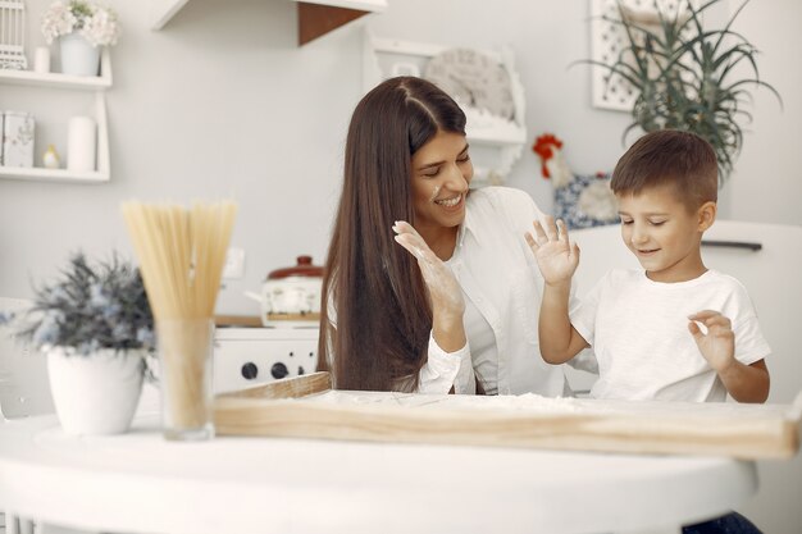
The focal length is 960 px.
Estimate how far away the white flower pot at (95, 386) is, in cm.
100.8
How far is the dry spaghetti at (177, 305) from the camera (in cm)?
90.6
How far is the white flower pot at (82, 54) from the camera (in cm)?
283.2
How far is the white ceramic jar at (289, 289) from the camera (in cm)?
268.8
